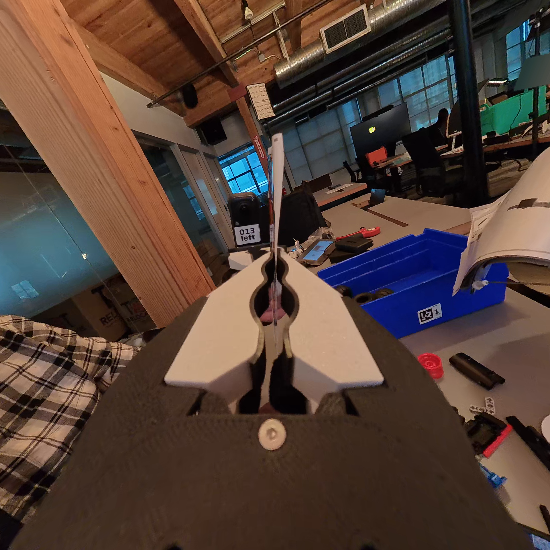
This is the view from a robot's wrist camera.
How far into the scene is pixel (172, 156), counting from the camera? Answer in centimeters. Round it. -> 412 centimeters
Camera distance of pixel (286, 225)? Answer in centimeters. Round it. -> 118 centimeters
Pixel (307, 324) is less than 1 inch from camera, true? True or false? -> False
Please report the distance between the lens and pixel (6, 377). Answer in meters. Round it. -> 0.30 meters
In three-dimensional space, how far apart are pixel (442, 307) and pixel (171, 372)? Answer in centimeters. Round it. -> 46 centimeters
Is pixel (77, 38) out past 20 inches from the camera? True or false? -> True
